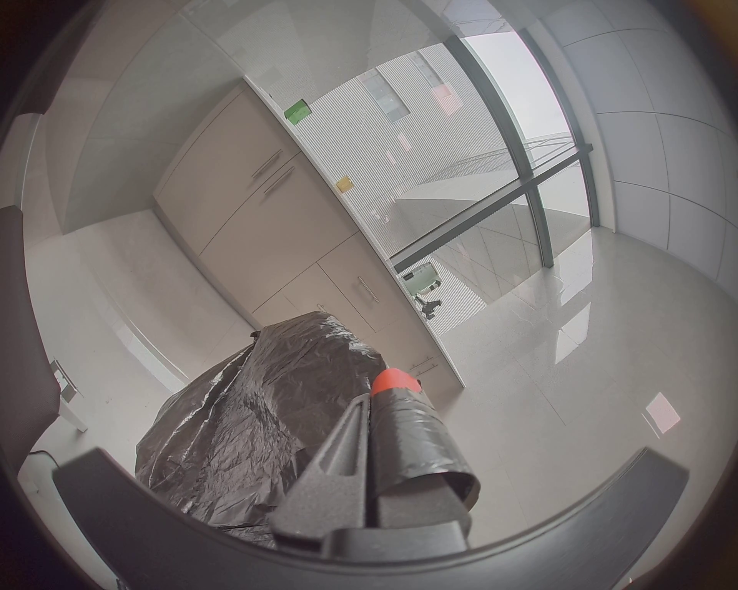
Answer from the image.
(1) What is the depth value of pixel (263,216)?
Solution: 69.9 cm.
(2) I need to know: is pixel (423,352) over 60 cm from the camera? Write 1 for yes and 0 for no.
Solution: 1
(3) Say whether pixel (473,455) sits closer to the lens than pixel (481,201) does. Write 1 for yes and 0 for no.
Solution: 1
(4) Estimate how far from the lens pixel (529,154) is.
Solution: 102.5 cm.
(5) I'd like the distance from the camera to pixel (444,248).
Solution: 133.6 cm.
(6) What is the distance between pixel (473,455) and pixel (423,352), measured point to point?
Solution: 69.7 cm.
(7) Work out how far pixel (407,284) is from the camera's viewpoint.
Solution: 125.0 cm.
